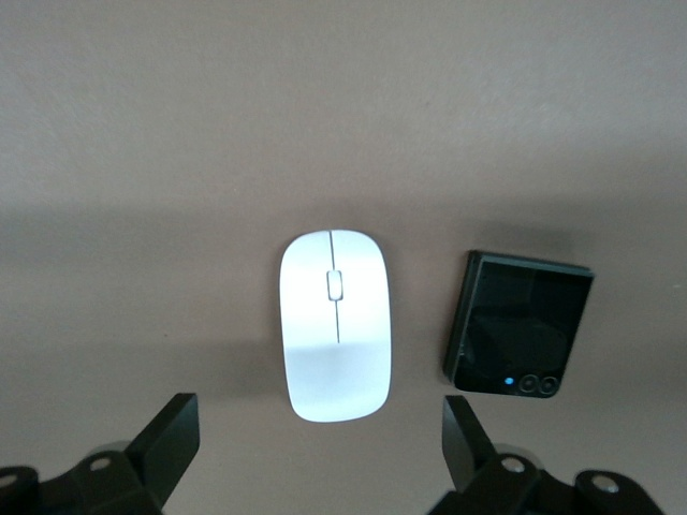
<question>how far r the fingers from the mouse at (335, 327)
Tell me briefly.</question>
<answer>5.3 cm.</answer>
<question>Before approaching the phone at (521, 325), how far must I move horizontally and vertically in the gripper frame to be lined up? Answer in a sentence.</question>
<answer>It's 10.8 cm right and 2.0 cm up in the gripper's frame.</answer>
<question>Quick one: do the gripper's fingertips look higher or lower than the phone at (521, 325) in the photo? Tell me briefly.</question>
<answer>The gripper's fingertips are lower in the photo.</answer>
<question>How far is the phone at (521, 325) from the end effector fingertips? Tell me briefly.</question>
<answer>roughly 13.1 cm</answer>
